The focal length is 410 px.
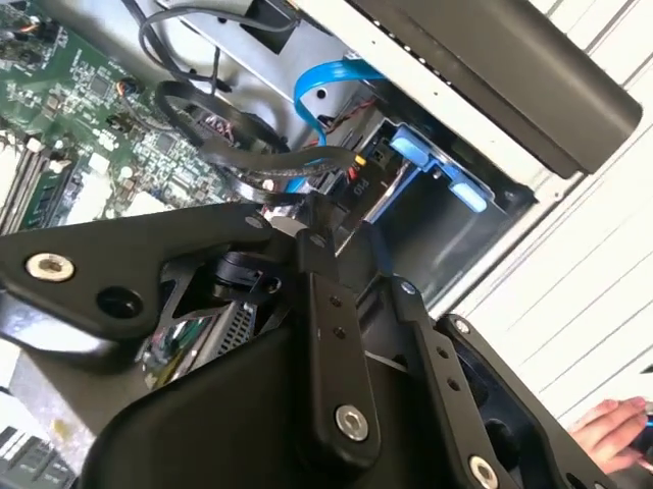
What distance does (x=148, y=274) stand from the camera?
3.02 inches

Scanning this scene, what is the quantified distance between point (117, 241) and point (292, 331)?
40 millimetres

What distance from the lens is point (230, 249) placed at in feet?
0.329

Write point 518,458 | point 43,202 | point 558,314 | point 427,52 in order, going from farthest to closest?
point 558,314 > point 43,202 > point 427,52 > point 518,458

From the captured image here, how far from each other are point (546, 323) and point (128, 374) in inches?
15.01

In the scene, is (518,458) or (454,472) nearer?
(454,472)

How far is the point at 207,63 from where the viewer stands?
0.296m

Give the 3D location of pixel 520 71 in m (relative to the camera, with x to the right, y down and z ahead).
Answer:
(0.068, -0.060, 0.140)

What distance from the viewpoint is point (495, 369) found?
4.08 inches

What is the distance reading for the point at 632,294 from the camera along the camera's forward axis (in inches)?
13.65

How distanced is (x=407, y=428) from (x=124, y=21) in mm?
327

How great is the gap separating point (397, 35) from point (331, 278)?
0.294ft

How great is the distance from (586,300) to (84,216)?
43.7cm

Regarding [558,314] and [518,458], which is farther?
[558,314]

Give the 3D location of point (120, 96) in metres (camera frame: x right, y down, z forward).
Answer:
(-0.150, -0.107, 0.293)

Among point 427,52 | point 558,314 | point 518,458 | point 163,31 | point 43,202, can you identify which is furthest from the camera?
point 558,314

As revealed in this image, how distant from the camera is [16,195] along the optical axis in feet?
1.044

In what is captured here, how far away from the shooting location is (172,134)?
0.995 ft

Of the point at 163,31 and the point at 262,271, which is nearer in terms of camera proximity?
the point at 262,271

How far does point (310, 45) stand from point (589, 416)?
0.571 m

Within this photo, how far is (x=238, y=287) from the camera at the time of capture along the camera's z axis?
0.350 feet

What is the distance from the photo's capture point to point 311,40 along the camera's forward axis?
0.202m

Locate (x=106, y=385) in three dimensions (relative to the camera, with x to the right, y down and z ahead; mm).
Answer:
(-36, 24, 67)
